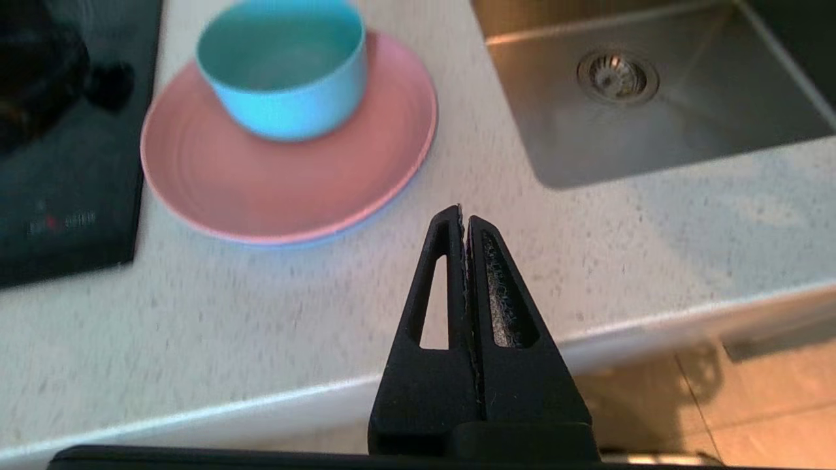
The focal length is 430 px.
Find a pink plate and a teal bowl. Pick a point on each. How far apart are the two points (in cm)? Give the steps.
Pink plate: at (228, 189), depth ≈ 28.2 cm
Teal bowl: at (283, 64), depth ≈ 32.9 cm
Gap in the image plane ≈ 10.5 cm
Depth gap = 32.9 − 28.2 = 4.7 cm
Distance = √(gap in the image plane² + depth gap²) = √(10.5² + 4.7²) = 11.5 cm
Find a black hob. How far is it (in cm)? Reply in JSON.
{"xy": [59, 170], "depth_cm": 32.3}
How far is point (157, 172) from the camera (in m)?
0.274
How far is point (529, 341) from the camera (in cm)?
9.0
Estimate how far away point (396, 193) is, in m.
0.253
